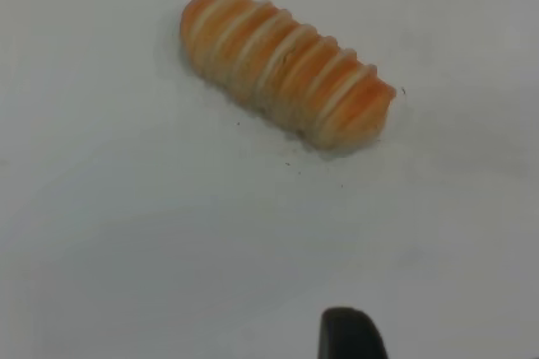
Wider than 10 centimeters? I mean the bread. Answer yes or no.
no

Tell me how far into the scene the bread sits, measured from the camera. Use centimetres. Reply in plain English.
The range from the camera to the bread is 46.5 centimeters.

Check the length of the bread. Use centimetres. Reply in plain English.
Measured along its longest side, the bread is about 14.4 centimeters.

